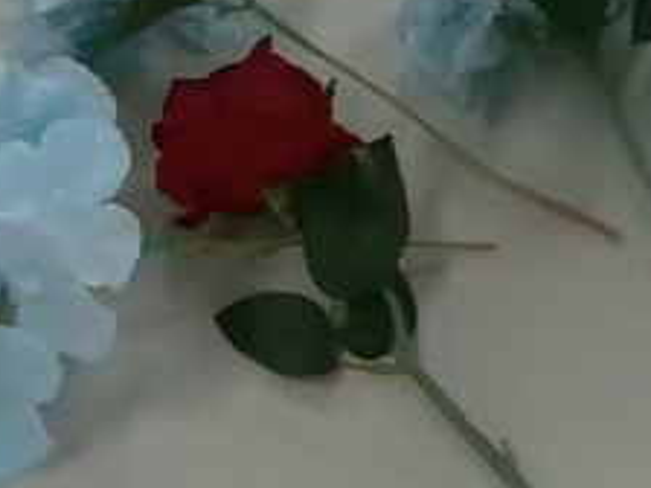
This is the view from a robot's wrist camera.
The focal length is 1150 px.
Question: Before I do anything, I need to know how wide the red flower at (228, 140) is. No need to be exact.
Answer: 0.05 m

